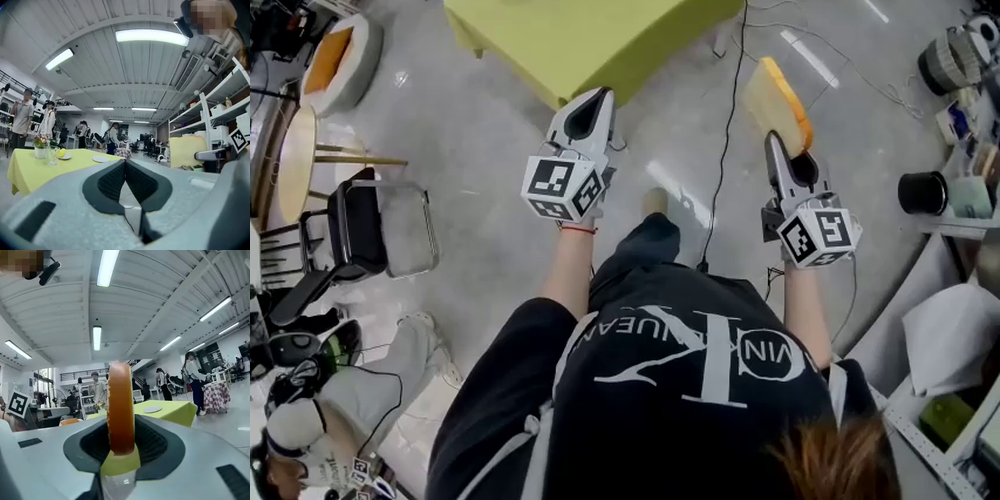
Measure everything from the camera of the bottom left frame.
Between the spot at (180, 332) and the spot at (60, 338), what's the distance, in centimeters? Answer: 472.4 centimeters
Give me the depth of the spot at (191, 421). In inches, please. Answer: 23.5 inches
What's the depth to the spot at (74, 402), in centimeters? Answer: 341.2 centimeters
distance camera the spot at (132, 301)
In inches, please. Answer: 68.2 inches
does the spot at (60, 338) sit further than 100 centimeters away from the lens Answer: Yes
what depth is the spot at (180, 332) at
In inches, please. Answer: 128.9 inches
